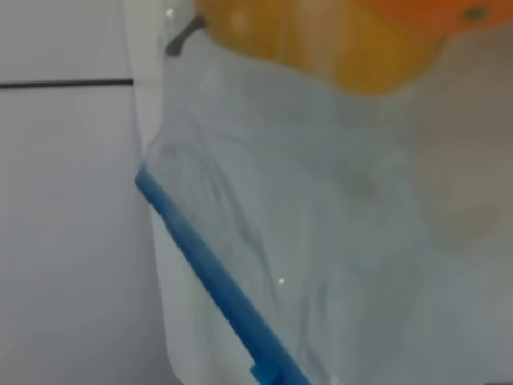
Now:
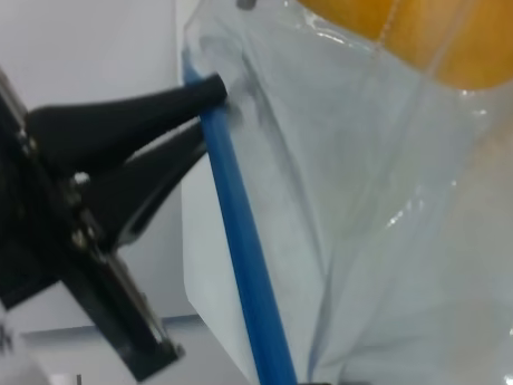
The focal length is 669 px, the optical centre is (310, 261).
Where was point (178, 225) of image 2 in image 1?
[158, 303]
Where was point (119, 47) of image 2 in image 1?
[86, 143]
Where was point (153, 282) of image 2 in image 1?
[138, 361]
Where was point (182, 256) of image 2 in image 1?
[164, 332]
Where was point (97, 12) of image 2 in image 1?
[62, 114]
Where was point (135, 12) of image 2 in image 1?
[97, 110]
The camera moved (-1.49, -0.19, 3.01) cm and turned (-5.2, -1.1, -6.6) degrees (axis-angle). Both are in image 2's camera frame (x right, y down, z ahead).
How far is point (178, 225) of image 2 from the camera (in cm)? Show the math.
In image 1: (158, 303)
Lens distortion: small
Without the rotation = (158, 303) rotated by (5.2, 1.1, 6.6) degrees = (171, 225)
Disparity in x = 171 − 178 = -7 px, too small to triangulate
Depth by eye ≈ 77.8 cm
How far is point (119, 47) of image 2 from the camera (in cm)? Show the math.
In image 1: (86, 143)
Lens distortion: small
Without the rotation = (86, 143) rotated by (5.2, 1.1, 6.6) degrees = (114, 55)
Disparity in y = 55 − 47 = 8 px, too small to triangulate
Depth by eye ≈ 67.5 cm
